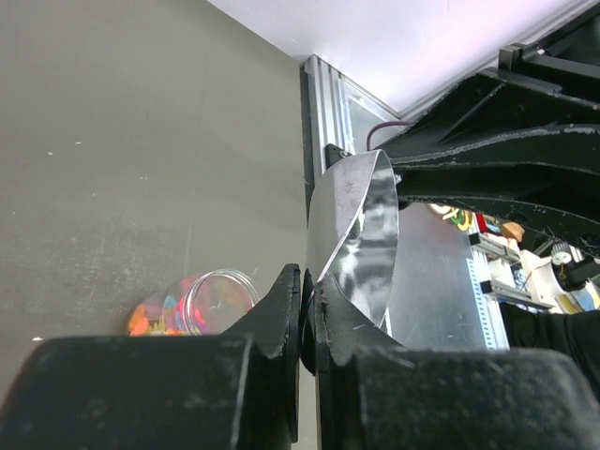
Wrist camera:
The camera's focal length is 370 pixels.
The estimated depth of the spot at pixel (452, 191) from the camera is 197 millimetres.
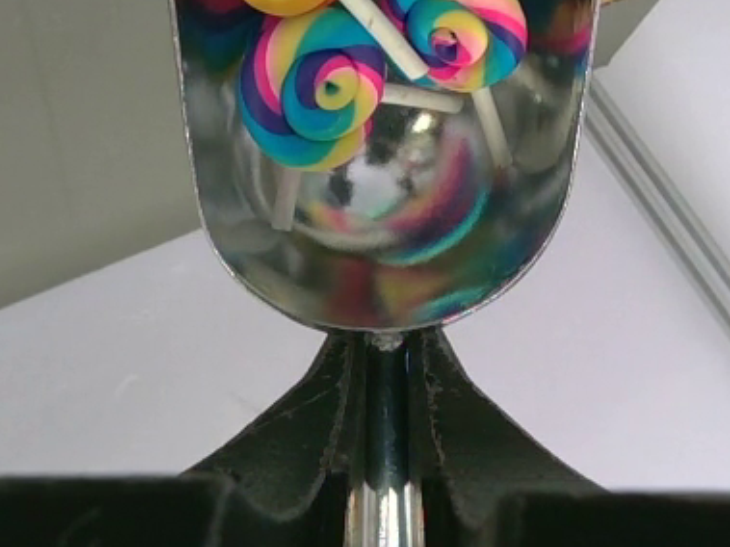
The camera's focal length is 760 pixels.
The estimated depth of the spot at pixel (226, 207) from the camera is 117 millimetres.
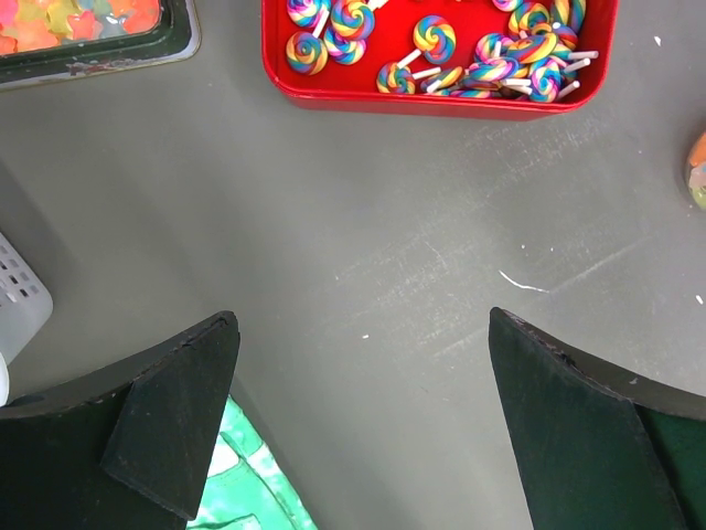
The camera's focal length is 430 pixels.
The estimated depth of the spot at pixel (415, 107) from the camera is 251 millimetres.
